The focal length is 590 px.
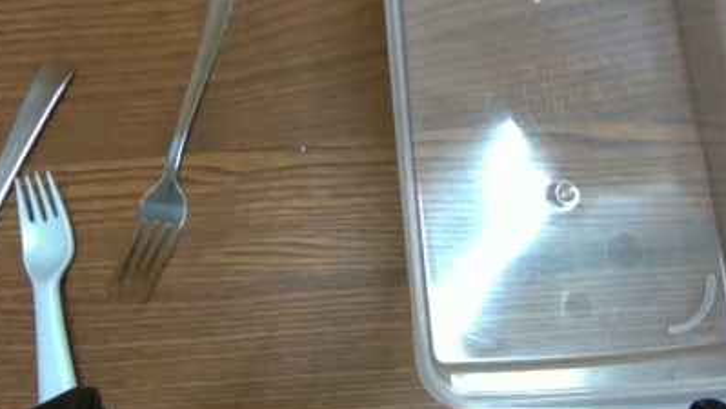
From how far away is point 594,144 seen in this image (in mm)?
317

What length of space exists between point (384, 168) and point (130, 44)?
0.160 meters

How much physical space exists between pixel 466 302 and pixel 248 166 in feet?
0.443

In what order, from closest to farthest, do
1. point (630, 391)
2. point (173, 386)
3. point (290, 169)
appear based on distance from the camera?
point (630, 391), point (173, 386), point (290, 169)

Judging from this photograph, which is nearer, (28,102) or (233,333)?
(233,333)

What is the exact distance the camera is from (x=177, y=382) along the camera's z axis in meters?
0.293

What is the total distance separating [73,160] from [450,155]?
201 millimetres

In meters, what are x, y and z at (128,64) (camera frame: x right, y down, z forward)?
(-0.130, -0.078, 0.335)

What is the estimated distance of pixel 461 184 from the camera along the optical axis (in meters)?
0.313

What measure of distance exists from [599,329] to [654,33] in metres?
0.174

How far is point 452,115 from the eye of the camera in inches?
12.72

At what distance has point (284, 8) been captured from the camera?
1.120 feet

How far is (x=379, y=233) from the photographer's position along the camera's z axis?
0.308 metres

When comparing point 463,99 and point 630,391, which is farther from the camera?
point 463,99

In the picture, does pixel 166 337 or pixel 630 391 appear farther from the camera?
pixel 166 337

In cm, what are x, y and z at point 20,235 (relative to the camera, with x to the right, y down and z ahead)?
(-17.6, 1.6, 31.3)

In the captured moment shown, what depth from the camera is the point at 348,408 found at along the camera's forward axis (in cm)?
28.8

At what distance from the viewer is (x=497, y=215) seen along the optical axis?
1.013 feet

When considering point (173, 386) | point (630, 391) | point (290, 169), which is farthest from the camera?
point (290, 169)

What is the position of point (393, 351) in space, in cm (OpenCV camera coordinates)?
(1.6, 7.3, 29.4)

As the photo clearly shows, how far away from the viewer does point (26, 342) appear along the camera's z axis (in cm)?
30.0

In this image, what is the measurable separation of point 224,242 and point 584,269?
0.614 ft

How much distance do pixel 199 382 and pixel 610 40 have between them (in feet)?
0.949
